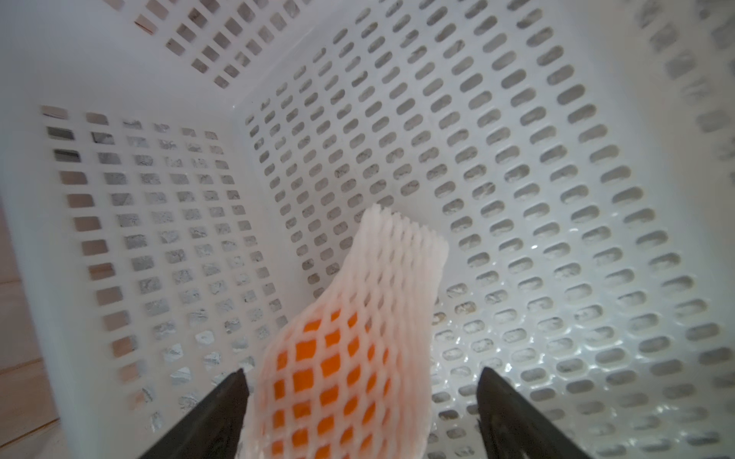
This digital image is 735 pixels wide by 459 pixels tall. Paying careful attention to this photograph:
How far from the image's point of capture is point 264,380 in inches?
3.61

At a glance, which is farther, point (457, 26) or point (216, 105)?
point (216, 105)

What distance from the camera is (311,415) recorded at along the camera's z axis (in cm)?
8.5

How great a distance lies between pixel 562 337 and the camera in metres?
0.120

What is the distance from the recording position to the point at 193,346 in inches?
4.99

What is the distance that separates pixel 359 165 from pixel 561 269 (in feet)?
0.371

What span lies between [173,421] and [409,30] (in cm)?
21.0

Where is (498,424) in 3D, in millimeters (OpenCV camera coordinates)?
(43, 55, 80)

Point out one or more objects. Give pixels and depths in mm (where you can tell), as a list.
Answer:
- white basket (158, 78): 144 mm
- foam net (401, 246)

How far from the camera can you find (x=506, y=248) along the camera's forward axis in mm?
127

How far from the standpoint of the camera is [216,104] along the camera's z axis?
17.3 cm

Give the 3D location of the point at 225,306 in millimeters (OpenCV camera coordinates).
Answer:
(-77, 38, 146)

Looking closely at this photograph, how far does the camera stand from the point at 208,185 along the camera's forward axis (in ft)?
0.536

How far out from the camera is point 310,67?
0.523ft

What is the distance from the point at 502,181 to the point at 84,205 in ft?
0.638

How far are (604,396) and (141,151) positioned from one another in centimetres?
25.7

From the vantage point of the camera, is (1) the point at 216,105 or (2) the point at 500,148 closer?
(2) the point at 500,148
